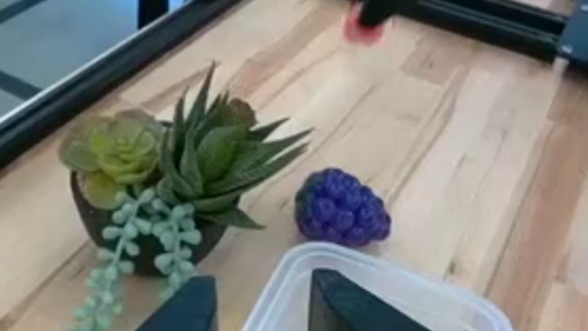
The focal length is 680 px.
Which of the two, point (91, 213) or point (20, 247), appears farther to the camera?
point (20, 247)

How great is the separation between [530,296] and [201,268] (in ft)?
0.68

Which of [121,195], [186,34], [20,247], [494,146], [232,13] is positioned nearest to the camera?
[121,195]

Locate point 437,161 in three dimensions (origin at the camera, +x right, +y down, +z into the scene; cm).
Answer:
(10.8, -0.3, 55.0)

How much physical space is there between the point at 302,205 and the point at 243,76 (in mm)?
204

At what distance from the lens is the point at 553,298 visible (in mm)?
453

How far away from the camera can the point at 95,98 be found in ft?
1.79

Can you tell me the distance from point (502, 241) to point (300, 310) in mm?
172

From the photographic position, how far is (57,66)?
206.8 centimetres

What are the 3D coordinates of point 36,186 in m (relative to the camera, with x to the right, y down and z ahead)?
(-0.179, 0.015, 0.455)

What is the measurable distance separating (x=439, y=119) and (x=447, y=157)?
0.169ft

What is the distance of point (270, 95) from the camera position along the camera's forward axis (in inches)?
23.13

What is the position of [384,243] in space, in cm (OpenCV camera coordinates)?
(5.8, 5.2, 46.7)

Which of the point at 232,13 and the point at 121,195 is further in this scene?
the point at 232,13

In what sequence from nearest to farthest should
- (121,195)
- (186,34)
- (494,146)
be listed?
(121,195), (494,146), (186,34)

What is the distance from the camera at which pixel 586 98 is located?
65.8 centimetres

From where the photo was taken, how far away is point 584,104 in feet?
2.12

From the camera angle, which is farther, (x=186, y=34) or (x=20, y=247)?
(x=186, y=34)

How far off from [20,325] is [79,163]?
98 mm

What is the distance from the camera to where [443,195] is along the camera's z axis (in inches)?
20.36

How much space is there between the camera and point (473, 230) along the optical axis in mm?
490

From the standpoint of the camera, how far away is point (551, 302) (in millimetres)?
449

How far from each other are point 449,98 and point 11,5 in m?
2.10
